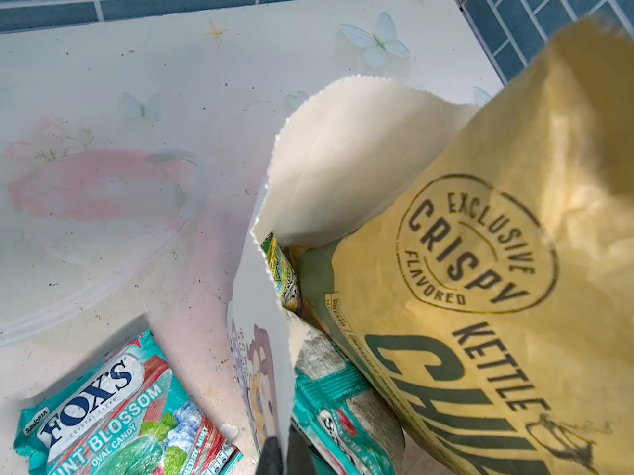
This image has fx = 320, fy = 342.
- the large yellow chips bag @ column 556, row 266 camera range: 7.6 centimetres
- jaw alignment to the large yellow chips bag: 6.5 centimetres to the right / 5.3 centimetres up
